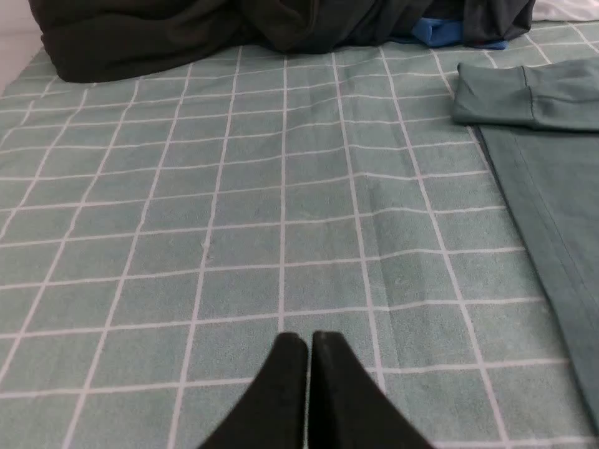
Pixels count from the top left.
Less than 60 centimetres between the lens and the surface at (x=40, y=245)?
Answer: yes
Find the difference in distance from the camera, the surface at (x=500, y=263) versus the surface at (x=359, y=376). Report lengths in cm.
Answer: 22.2 centimetres
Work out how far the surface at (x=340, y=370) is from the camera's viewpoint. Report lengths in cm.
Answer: 9.6 centimetres
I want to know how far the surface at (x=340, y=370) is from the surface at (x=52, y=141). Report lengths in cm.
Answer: 44.7 centimetres
